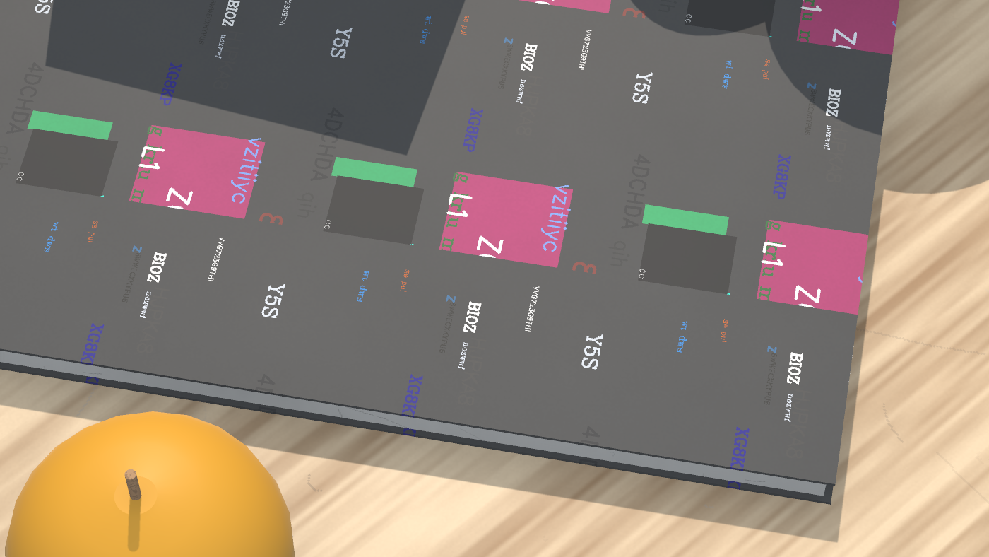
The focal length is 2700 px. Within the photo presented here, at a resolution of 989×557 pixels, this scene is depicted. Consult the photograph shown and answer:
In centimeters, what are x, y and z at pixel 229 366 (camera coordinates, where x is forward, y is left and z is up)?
(66.5, 6.5, -2.2)

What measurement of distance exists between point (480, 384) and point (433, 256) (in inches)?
1.52

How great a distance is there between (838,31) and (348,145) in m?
0.134

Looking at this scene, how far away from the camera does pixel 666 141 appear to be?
0.699m

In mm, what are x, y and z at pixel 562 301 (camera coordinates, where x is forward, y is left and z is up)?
(674, -17, -6)

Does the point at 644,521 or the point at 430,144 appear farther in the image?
the point at 430,144

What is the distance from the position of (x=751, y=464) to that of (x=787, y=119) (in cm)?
10.2

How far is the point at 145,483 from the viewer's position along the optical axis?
593 millimetres

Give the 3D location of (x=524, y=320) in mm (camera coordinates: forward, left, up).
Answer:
(672, -7, -10)

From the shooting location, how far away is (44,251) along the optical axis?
68.2cm

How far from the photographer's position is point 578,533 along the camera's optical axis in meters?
0.654

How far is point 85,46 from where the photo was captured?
71.5cm

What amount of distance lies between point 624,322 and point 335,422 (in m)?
0.076

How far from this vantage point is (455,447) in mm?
666

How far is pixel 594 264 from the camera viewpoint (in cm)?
68.0

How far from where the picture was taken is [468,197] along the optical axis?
690 millimetres

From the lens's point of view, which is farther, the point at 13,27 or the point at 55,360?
the point at 13,27

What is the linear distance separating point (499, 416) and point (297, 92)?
0.360ft

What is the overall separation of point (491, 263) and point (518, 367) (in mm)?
31

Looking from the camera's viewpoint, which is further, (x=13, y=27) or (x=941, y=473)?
(x=13, y=27)

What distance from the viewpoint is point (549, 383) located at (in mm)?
662
